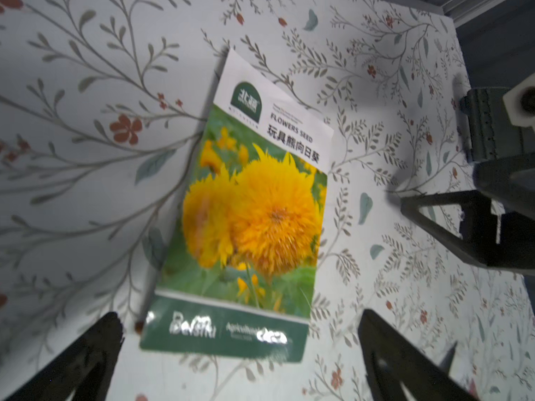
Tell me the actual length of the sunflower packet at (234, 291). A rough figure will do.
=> 17 centimetres
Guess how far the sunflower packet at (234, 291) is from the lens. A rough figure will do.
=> 15 centimetres
